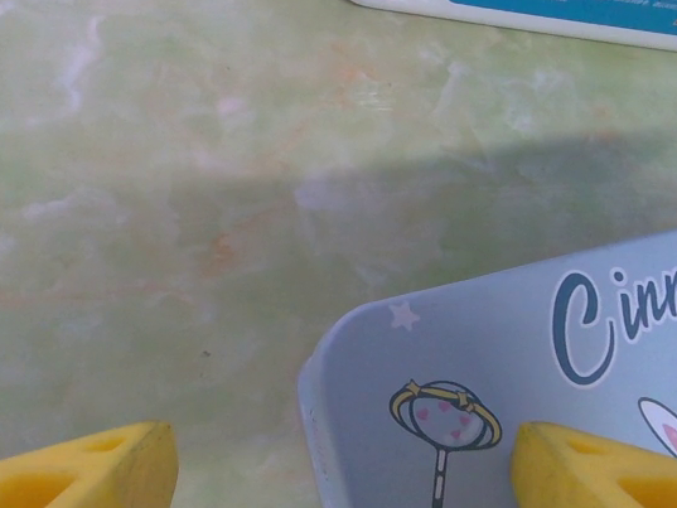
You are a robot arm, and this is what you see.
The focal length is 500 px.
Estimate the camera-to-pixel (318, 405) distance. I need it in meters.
0.092 meters
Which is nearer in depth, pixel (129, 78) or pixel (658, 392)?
pixel (658, 392)
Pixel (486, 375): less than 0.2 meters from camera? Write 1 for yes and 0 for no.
1
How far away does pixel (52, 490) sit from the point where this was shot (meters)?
0.071 meters
